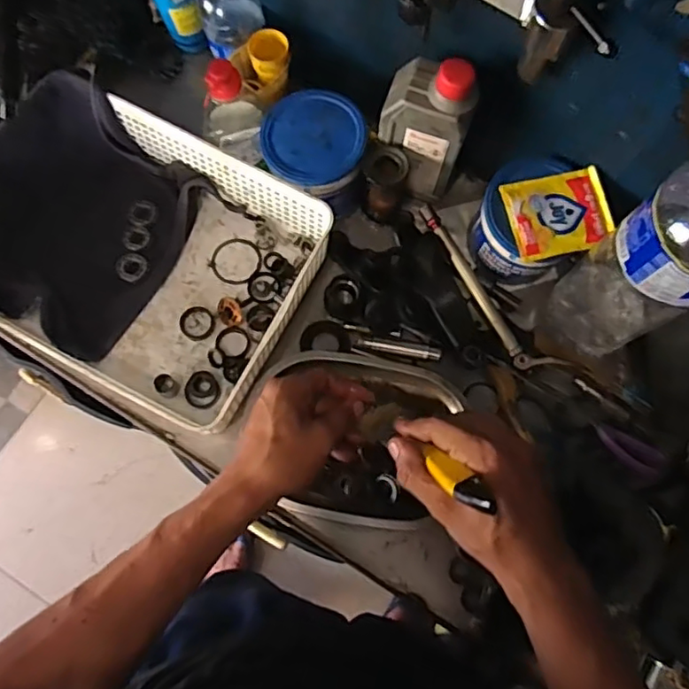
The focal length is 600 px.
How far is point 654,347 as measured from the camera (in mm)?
574

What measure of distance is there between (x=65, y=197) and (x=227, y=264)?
0.596 feet

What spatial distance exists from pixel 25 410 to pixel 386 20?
1.28 m

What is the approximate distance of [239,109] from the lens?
1.881 ft

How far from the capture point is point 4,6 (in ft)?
1.43

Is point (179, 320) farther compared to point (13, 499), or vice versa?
point (13, 499)

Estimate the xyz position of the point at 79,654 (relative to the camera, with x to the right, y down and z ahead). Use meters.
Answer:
(-0.163, 0.191, 0.379)

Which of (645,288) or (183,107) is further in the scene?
(183,107)

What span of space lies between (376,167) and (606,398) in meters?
0.32

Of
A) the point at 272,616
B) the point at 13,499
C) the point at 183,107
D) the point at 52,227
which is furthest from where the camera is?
the point at 13,499

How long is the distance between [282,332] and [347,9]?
1.038 feet

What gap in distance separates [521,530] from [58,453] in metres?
1.30

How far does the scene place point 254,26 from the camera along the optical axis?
0.61m

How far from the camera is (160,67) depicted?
2.269ft

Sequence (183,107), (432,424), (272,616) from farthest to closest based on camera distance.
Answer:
(183,107) > (272,616) > (432,424)

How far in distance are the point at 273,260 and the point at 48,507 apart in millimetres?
1080

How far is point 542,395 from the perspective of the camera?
0.62 meters

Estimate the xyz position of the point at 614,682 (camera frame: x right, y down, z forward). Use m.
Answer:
(0.165, 0.206, 0.367)

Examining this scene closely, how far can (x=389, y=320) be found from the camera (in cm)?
60.0

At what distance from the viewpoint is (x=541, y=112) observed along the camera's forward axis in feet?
1.77

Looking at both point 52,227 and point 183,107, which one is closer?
point 52,227

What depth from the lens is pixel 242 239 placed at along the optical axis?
2.131 feet

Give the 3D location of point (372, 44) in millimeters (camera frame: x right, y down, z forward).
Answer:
(28, -296, 585)
